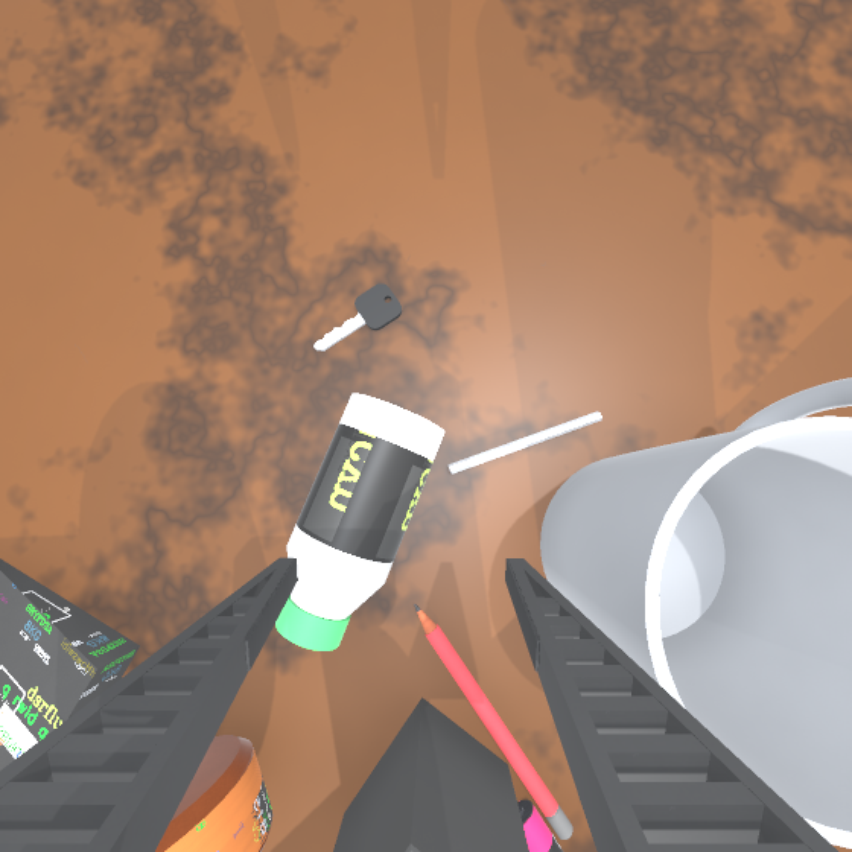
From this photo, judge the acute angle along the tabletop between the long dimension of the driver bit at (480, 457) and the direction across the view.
20°
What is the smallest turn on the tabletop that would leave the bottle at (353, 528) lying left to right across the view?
68°
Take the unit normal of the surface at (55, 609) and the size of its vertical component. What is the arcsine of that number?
0°
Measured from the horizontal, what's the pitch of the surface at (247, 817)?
84°
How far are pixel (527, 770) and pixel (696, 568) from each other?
0.124 m
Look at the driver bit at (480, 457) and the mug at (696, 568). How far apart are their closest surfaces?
0.019 m
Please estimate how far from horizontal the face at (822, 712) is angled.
89°
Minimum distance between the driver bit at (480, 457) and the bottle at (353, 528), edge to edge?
0.013 m
